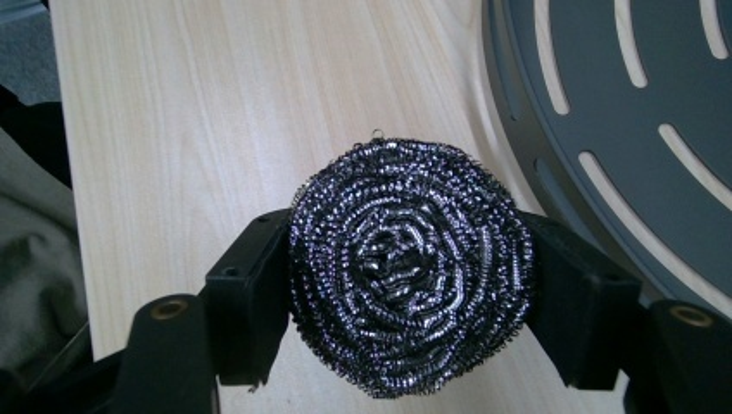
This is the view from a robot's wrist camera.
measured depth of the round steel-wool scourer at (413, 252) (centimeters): 6.9
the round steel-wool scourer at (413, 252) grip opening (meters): 0.049
